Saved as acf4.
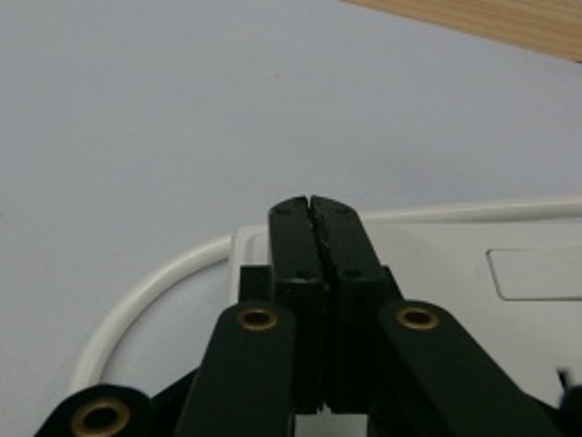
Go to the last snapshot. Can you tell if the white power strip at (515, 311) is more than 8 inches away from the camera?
No.
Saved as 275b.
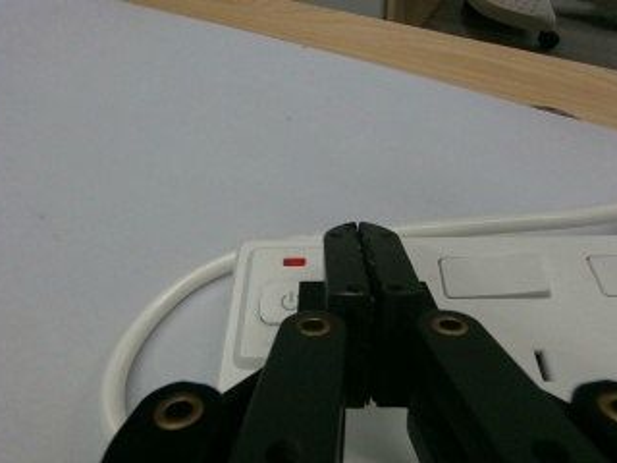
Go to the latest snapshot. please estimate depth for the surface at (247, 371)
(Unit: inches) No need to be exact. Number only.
4
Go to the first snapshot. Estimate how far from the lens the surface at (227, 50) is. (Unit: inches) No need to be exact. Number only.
9
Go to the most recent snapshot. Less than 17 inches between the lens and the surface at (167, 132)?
Yes.
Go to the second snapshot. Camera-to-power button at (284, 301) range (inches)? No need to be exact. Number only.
5
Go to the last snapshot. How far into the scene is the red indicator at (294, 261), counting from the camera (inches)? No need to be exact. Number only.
5
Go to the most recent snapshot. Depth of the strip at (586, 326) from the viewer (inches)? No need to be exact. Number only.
4
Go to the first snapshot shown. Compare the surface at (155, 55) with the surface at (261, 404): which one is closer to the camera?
surface at (261, 404)
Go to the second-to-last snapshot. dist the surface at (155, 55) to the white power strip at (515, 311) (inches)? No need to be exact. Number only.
7
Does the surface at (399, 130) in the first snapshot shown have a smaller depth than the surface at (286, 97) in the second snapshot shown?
Yes.
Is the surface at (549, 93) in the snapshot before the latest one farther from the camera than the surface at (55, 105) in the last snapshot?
No.
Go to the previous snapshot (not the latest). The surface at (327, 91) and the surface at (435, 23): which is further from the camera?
surface at (435, 23)
